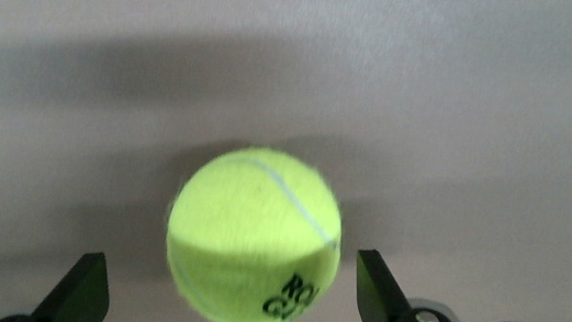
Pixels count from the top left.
> How far to the left or right of where the gripper is pointing is the tennis ball in millimetres?
right: 8
